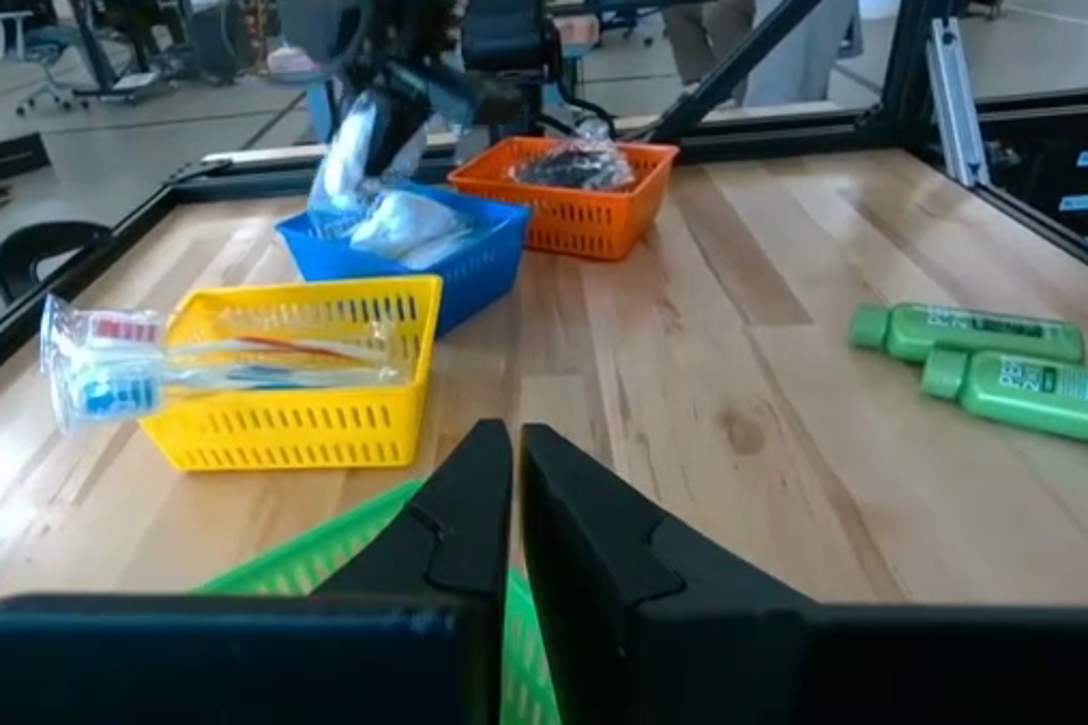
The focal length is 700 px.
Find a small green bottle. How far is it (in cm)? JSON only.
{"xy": [1037, 393], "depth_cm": 31.4}
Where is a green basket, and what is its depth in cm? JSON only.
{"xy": [295, 567], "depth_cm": 24.4}
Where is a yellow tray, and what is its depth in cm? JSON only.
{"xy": [350, 425], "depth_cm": 33.2}
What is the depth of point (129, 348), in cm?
33.7
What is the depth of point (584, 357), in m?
0.421
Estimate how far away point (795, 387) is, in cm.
37.3
